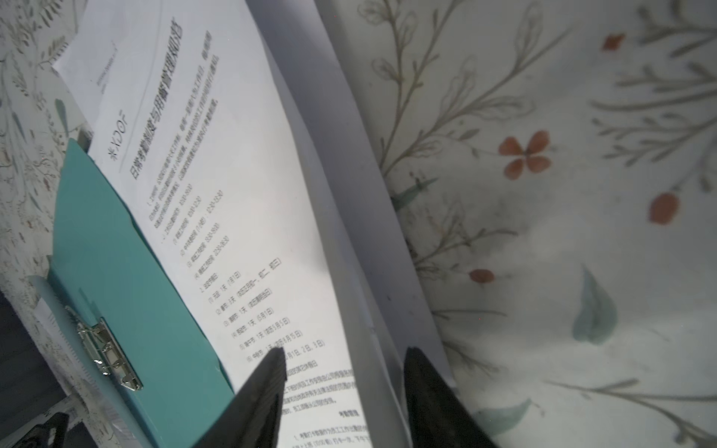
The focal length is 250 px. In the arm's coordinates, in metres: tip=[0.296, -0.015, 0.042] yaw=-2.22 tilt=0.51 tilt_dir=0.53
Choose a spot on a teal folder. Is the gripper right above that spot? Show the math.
Teal folder: at (108, 279)
Going straight down, the gripper lands at: (373, 312)
Error right in the picture ≈ -0.291 m
Error up in the picture ≈ -0.055 m, after correcting for the viewing angle (in raw pixels, the point is above the landing spot)
Picture right, in the arm's axes = (cos(yaw), sin(yaw)) = (cos(-2.22), sin(-2.22)) = (-0.605, -0.797)
Picture up, in the arm's axes = (-sin(yaw), cos(yaw)) = (0.797, -0.605)
Move = error right * picture right + error up * picture up = -0.291 * (-0.605, -0.797) + (-0.055) * (0.797, -0.605) = (0.132, 0.265) m
Goal = tip + move = (0.296, -0.015) + (0.132, 0.265) = (0.428, 0.250) m
Length of the move = sqrt(0.132^2 + 0.265^2) = 0.296 m
Lined up (within 0.02 m)? 0.296 >= 0.02, so no
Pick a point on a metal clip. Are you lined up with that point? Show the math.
Metal clip: at (103, 349)
Going straight down, the gripper lands at: (373, 312)
Error right in the picture ≈ -0.343 m
Error up in the picture ≈ -0.155 m
Picture right, in the arm's axes = (cos(yaw), sin(yaw)) = (cos(-2.22), sin(-2.22)) = (-0.605, -0.797)
Picture up, in the arm's axes = (-sin(yaw), cos(yaw)) = (0.797, -0.605)
Move = error right * picture right + error up * picture up = -0.343 * (-0.605, -0.797) + (-0.155) * (0.797, -0.605) = (0.084, 0.367) m
Goal = tip + move = (0.296, -0.015) + (0.084, 0.367) = (0.380, 0.352) m
Length of the move = sqrt(0.084^2 + 0.367^2) = 0.376 m
Lined up (within 0.02 m)? 0.376 >= 0.02, so no
